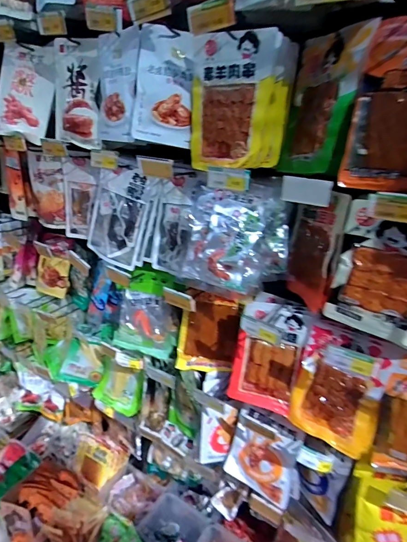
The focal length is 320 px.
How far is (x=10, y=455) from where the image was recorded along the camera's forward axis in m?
1.361

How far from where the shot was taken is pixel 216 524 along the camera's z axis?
1161 millimetres

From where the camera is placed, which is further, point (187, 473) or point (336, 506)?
point (187, 473)

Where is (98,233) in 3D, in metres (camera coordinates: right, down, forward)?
(-0.298, -0.106, 0.908)

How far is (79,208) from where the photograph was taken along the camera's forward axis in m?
1.013

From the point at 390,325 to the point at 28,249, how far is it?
1.231 metres

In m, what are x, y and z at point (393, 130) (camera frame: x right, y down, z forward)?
(0.326, -0.242, 0.542)

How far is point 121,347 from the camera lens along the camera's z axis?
38.88 inches

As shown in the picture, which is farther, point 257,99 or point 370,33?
point 257,99

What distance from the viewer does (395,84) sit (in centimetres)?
50.6

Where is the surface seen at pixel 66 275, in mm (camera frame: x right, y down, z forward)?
(-506, 15, 1189)

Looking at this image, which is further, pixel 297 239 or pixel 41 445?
pixel 41 445

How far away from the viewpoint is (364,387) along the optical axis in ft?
2.288

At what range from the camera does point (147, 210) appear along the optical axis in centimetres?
81.2

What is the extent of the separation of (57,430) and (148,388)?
75.4cm

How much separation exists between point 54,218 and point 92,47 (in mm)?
517

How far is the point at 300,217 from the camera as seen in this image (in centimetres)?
74.6

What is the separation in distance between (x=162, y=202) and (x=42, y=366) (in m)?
0.863

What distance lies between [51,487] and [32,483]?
7.8 cm

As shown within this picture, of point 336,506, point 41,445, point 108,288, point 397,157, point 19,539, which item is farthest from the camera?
point 41,445

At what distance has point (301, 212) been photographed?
73.3cm

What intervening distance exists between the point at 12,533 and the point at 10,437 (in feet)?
1.200

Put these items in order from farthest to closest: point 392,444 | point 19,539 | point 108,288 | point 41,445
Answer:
point 41,445
point 19,539
point 108,288
point 392,444
